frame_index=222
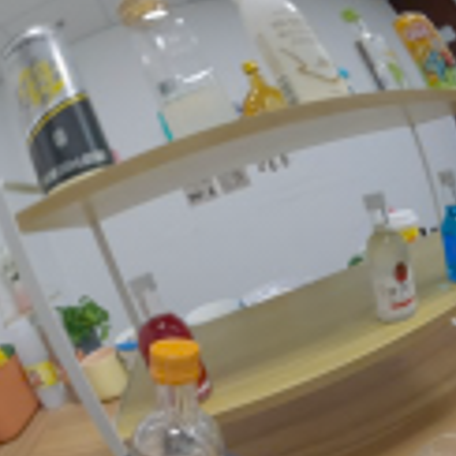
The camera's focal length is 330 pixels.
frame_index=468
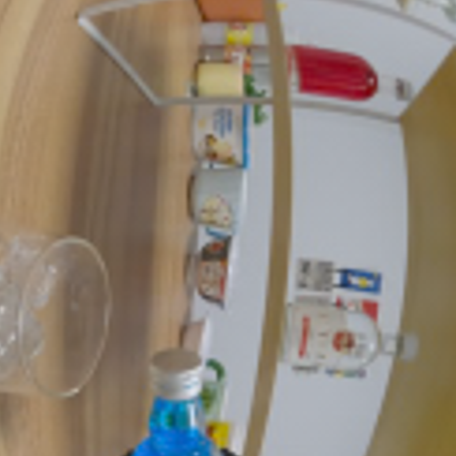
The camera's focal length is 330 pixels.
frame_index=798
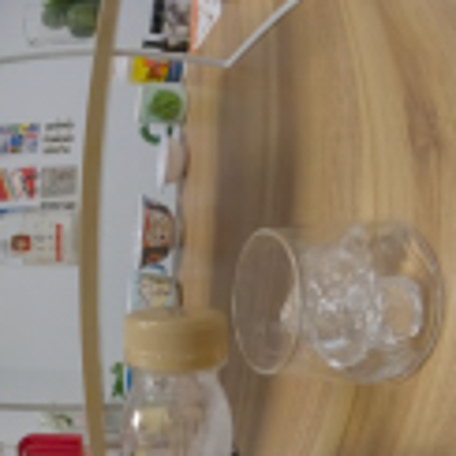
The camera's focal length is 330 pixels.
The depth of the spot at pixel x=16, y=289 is 68 inches.
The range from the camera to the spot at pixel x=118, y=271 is 77 inches.
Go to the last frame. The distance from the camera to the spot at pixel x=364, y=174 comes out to 7 inches.
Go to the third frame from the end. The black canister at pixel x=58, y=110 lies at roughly 7 inches from the camera.
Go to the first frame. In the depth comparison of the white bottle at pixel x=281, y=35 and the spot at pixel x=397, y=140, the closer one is the white bottle at pixel x=281, y=35.
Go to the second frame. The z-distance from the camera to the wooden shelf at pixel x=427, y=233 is 12 inches.
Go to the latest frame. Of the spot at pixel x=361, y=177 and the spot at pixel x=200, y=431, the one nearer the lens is the spot at pixel x=200, y=431.
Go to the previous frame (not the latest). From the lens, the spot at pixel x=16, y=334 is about 3 inches away.
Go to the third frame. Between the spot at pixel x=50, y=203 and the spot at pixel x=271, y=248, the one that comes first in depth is the spot at pixel x=271, y=248.
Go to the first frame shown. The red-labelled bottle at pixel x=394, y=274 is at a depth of 9 inches.
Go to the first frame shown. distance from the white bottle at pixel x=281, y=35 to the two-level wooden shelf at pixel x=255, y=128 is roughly 4 inches
